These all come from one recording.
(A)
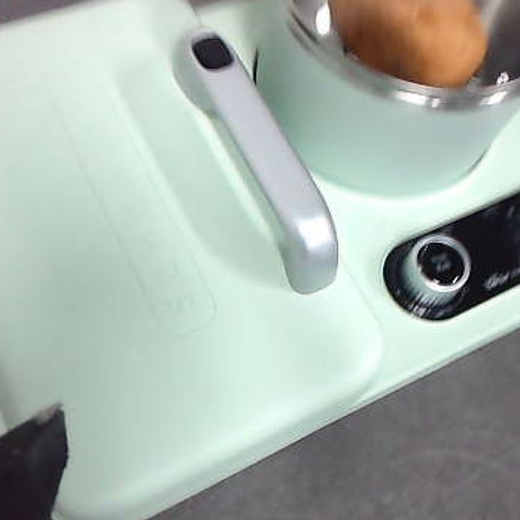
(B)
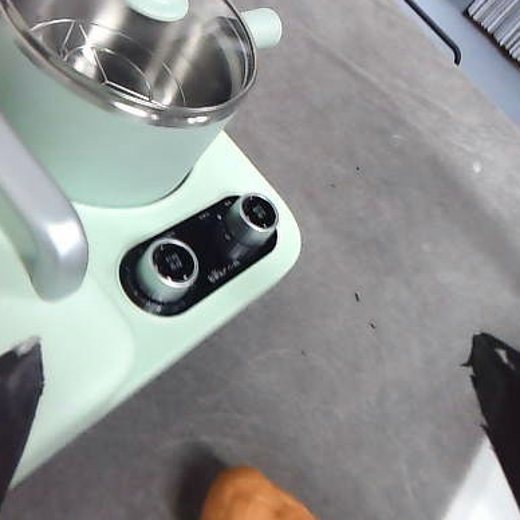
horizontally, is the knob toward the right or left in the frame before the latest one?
Right.

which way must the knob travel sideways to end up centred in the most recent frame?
Right.

